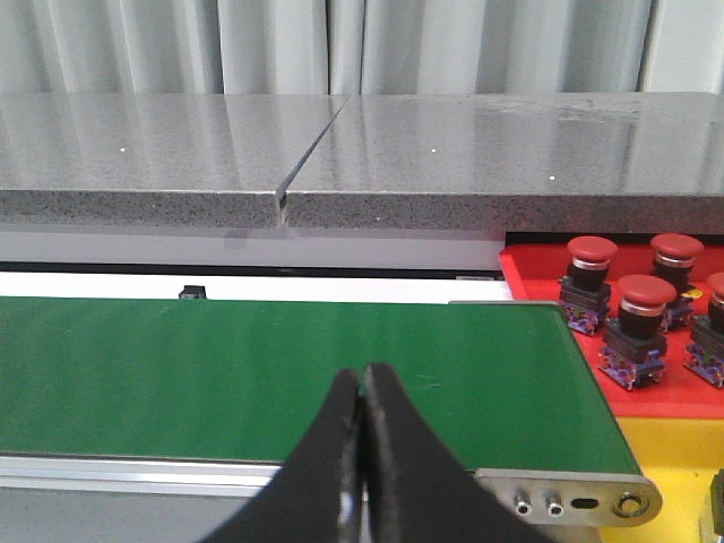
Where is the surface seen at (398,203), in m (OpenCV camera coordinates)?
(0.038, -0.053, 0.529)

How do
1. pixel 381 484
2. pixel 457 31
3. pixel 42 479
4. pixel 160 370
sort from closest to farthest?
pixel 381 484 < pixel 42 479 < pixel 160 370 < pixel 457 31

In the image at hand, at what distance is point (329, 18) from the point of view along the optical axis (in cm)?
106.2

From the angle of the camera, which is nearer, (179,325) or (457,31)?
(179,325)

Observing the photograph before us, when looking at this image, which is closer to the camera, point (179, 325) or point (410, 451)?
point (410, 451)

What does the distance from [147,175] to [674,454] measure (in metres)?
0.523

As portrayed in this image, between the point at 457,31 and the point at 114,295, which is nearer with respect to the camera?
the point at 114,295

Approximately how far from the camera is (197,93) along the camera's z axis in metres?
1.143

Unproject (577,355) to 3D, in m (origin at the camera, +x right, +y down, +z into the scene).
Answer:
(0.129, 0.057, 0.331)

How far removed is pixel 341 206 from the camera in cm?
53.6

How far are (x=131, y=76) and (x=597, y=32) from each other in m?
0.913

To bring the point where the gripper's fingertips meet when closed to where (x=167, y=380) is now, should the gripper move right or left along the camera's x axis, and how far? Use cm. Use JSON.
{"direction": "left", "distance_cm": 10.9}

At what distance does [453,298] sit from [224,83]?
2.612ft

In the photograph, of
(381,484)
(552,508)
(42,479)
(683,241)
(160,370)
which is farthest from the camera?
(683,241)

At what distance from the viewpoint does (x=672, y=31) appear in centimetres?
99.3

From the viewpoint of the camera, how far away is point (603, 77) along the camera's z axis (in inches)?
42.25

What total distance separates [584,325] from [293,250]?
28.5 centimetres

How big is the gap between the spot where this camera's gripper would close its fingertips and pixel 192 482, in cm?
18.1

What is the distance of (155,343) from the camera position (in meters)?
0.345

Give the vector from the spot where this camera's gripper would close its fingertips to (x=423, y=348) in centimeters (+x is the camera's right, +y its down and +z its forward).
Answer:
(3.7, 2.3, 22.1)

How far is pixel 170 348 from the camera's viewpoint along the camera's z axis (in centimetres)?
34.0

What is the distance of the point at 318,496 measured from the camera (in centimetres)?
6.9

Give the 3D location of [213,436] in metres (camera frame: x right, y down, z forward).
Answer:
(-0.070, 0.086, 0.272)

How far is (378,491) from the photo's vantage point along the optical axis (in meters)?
0.079

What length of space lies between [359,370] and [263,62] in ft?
3.126

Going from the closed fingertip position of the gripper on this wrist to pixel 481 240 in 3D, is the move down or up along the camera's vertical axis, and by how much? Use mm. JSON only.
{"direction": "up", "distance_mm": 50}

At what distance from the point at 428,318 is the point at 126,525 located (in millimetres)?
206
